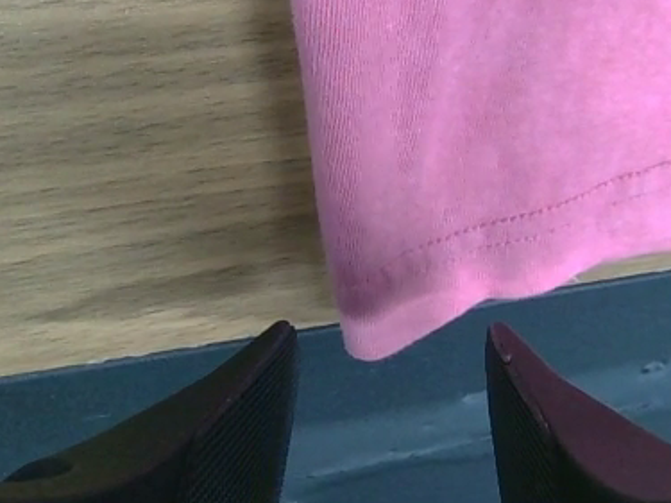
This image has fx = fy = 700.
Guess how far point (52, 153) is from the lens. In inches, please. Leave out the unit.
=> 5.2
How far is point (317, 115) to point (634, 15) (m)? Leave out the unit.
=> 0.062
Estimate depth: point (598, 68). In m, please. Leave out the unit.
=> 0.131
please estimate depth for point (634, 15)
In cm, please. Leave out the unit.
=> 12.6
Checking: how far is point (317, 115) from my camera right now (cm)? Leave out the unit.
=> 12.7
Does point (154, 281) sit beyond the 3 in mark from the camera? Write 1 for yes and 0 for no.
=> 1
